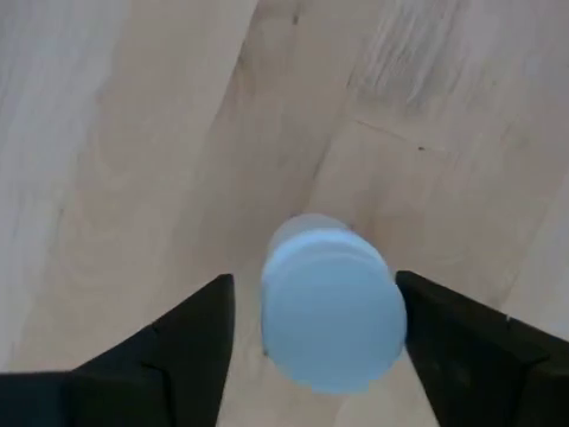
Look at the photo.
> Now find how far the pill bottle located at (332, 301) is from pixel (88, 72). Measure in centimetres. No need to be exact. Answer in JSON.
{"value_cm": 13}
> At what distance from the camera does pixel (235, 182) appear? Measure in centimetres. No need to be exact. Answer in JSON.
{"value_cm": 16}
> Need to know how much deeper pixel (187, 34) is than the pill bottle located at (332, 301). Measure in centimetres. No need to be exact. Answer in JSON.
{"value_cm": 6}
